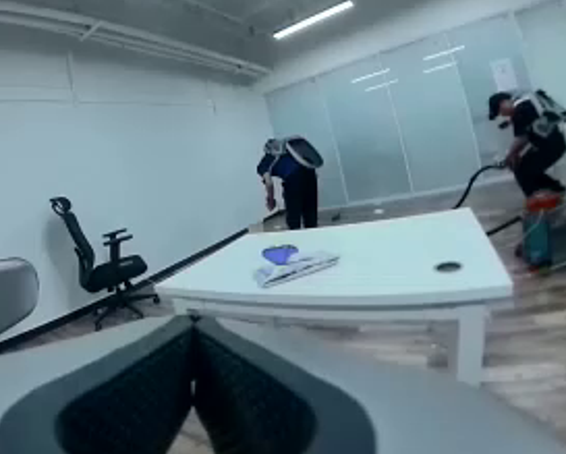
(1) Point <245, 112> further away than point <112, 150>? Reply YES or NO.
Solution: YES
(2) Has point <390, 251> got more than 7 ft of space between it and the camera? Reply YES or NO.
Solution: NO
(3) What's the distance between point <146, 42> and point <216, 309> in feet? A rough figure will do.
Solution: As the crow flies, point <146, 42> to point <216, 309> is 10 ft.
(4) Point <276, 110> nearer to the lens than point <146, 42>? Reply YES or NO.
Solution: NO
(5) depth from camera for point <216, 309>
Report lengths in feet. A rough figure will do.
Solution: Looking through the camera, point <216, 309> is about 3 ft away.
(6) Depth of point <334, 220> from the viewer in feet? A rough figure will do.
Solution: The scene depth at point <334, 220> is 15 ft.
